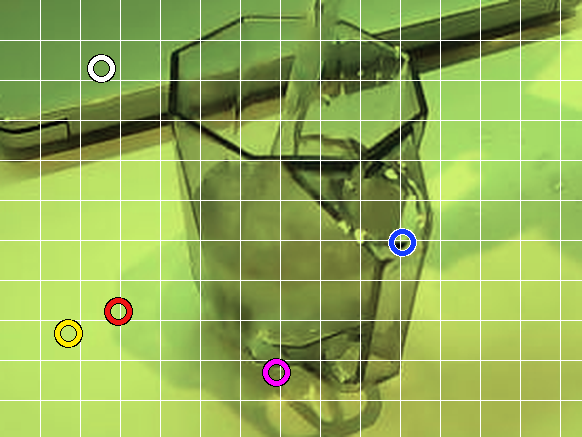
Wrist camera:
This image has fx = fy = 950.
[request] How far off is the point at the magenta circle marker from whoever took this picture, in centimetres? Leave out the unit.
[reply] 34.0
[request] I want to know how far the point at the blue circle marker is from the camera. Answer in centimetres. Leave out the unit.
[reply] 26.8
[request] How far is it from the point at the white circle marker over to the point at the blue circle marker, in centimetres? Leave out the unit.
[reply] 21.9
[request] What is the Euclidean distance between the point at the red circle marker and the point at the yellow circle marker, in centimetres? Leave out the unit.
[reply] 1.9
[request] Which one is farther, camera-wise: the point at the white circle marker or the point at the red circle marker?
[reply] point at the white circle marker
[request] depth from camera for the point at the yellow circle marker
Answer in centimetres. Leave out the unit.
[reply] 35.4
